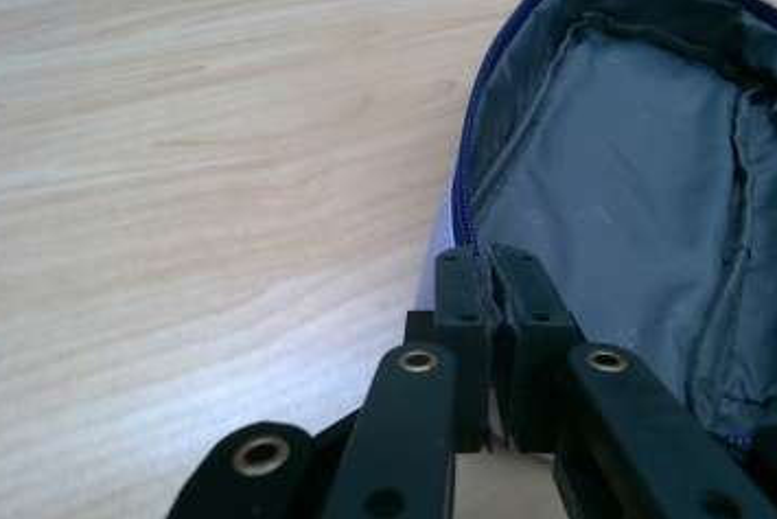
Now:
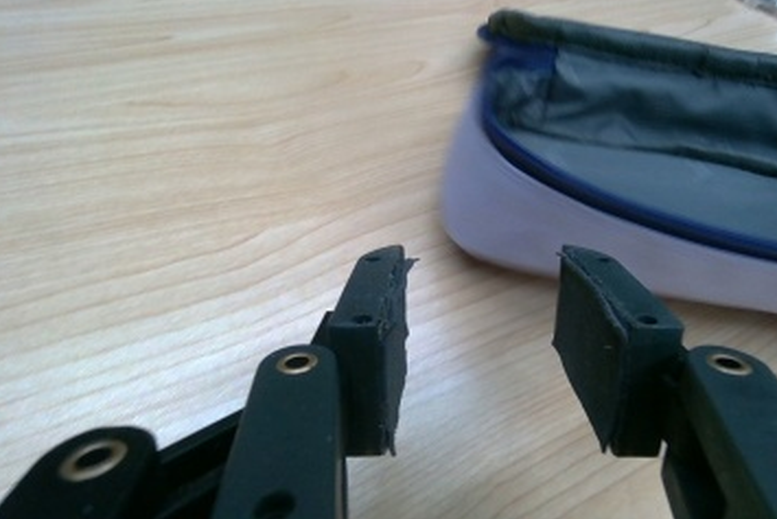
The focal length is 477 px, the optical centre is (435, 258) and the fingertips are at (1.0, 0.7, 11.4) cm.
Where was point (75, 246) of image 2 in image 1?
[96, 302]
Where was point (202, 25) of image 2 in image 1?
[235, 50]
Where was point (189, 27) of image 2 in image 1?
[223, 54]
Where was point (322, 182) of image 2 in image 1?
[335, 229]
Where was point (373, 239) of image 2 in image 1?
[379, 296]
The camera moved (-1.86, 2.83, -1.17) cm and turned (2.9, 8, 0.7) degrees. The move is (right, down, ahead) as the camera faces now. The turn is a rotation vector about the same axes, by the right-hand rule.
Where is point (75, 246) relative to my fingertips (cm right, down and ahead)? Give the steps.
In image 1: (96, 302)
Lens distortion: small
Without the rotation = (96, 302) rotated by (-2.9, -8, -0.7) degrees = (-18, 339)
Parallax in x = -18 − 75 = -93 px
Pixels from centre = -18 − 435 = -453 px
Depth = (focal length × move right − pixels from centre × move ahead) ÷ parallax = (477 × (-1.86) − (-453) × (-1.17)) ÷ (-93) = (-887.22 − 530.01) ÷ (-93) = -1417.23 ÷ (-93) = 15.2 cm
Right of the camera ≈ -11.6 cm
Down from the camera ≈ -0.4 cm
From the fingertips = (right, down, depth) − fingertips = (-11.6, -0.4, 15.2) − (1.0, 0.7, 11.4) = (-12.6, -1.1, 3.8) cm
Between the fingers? no
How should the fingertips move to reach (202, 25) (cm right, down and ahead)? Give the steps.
In image 1: (235, 50)
Lens distortion: small
Without the rotation = (235, 50) rotated by (-2.9, -8, -0.7) degrees = (154, 67)
Parallax in x = 154 − 202 = -48 px
Pixels from centre = 154 − 435 = -281 px
Depth = (focal length × move right − pixels from centre × move ahead) ÷ parallax = (477 × (-1.86) − (-281) × (-1.17)) ÷ (-48) = (-887.22 − 328.77) ÷ (-48) = -1215.99 ÷ (-48) = 25.3 cm
Right of the camera ≈ -12.6 cm
Down from the camera ≈ -12.6 cm
From the fingertips = (right, down, depth) − fingertips = (-12.6, -12.6, 25.3) − (1.0, 0.7, 11.4) = (-13.6, -13.3, 13.9) cm
Between the fingers? no
